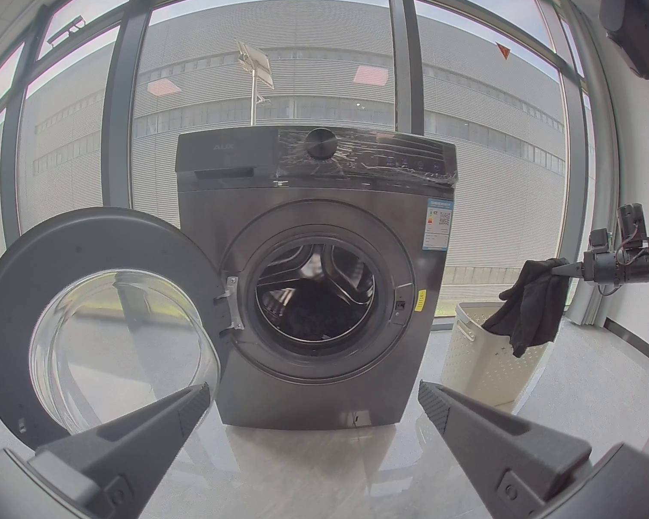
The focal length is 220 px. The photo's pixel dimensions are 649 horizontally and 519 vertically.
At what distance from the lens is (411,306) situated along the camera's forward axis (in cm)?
51.5

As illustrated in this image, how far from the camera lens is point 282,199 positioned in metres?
0.42

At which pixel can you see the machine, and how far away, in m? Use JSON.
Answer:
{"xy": [319, 281], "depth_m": 0.666}

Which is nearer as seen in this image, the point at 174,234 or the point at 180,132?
the point at 174,234

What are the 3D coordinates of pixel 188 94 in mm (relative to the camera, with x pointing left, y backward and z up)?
(681, -882, 872)

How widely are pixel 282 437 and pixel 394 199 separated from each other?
0.75m

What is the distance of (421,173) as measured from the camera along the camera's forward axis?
425mm

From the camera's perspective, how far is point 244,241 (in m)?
0.44

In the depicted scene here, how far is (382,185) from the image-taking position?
0.43m

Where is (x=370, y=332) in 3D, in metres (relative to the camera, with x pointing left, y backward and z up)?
(-0.113, -0.526, -0.177)

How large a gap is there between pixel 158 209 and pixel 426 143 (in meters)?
1.26

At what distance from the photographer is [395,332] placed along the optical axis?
53.0cm

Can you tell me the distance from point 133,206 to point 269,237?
1.13 m

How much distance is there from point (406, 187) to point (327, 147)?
17.5 cm

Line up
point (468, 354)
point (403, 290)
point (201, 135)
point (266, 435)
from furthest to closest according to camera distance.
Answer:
point (468, 354) → point (266, 435) → point (403, 290) → point (201, 135)

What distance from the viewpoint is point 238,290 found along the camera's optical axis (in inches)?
18.56

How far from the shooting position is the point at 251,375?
52.4 cm
